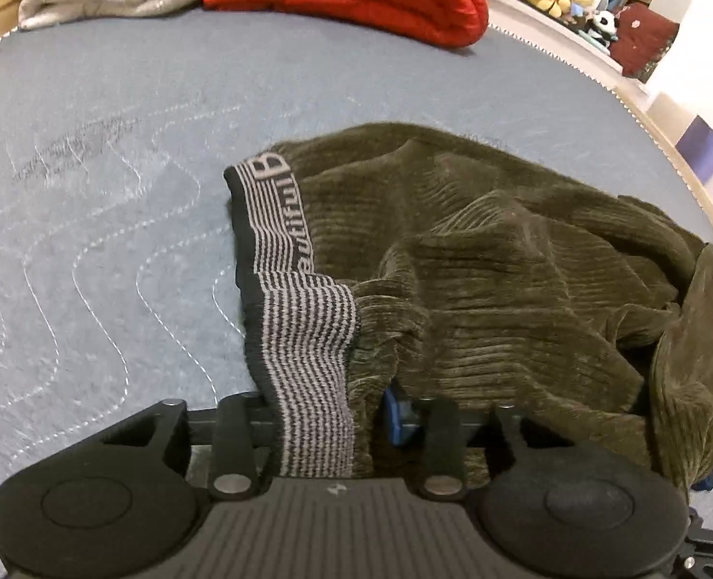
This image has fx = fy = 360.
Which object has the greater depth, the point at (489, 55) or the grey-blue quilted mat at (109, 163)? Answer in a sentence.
Between the point at (489, 55) and the grey-blue quilted mat at (109, 163), the more distant from the lens is the point at (489, 55).
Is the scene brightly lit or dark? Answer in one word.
Bright
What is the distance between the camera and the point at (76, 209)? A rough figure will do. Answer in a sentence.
By my estimate, the point at (76, 209) is 22 cm from the camera.
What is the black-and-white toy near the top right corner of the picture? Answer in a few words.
A small panda toy
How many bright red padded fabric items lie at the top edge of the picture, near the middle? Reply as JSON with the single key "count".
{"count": 1}
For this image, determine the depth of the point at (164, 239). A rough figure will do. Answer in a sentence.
Seen from the camera, the point at (164, 239) lies at a depth of 23 cm.
